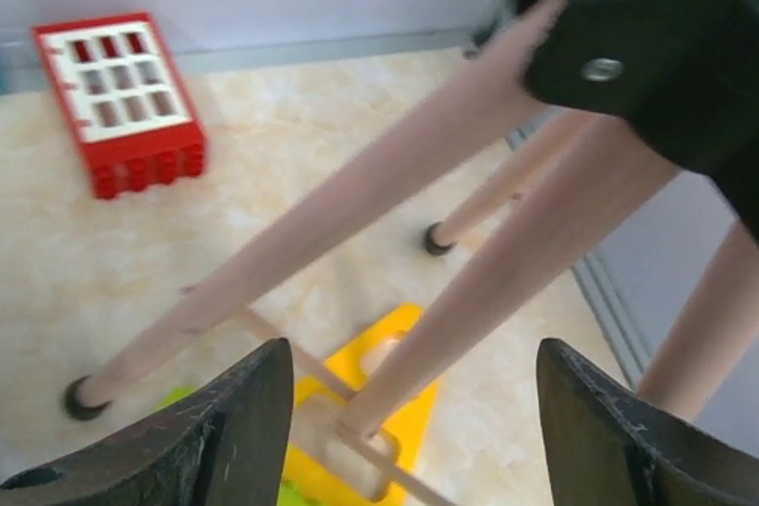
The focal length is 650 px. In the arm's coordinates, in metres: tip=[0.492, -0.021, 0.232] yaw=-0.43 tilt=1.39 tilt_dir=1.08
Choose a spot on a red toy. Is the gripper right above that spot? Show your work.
Red toy: at (120, 101)
Going straight down, the gripper lands at: (300, 493)
Gap right in the image ~ -0.120 m
Gap up in the image ~ 0.192 m
Image right, in the arm's axes = (cos(yaw), sin(yaw)) = (cos(-0.43), sin(-0.43)) = (0.909, -0.417)
Image up, in the arm's axes = (-sin(yaw), cos(yaw)) = (0.417, 0.909)
Move = gap right * image right + gap up * image up = -0.120 * (0.909, -0.417) + 0.192 * (0.417, 0.909) = (-0.029, 0.225) m
New position = tip + move = (0.492, -0.021) + (-0.029, 0.225) = (0.463, 0.204) m
Length of the move = sqrt((-0.029)**2 + 0.225**2) = 0.227 m
Lined up (within 0.02 m)? 0.227 >= 0.02, so no
